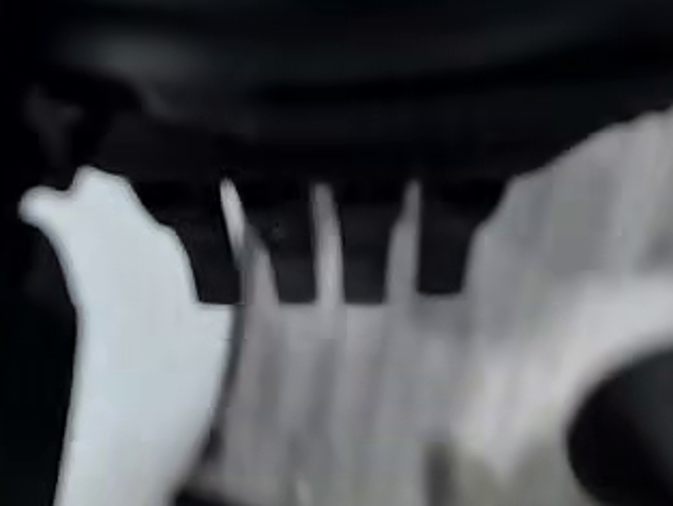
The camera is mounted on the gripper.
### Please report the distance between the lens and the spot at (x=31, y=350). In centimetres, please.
Approximately 7.0 centimetres.

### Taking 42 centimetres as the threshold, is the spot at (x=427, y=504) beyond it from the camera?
Yes.

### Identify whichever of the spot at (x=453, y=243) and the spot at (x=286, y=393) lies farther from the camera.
The spot at (x=286, y=393).

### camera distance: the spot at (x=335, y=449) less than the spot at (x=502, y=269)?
No.

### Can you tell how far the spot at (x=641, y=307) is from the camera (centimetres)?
Approximately 63.6 centimetres.

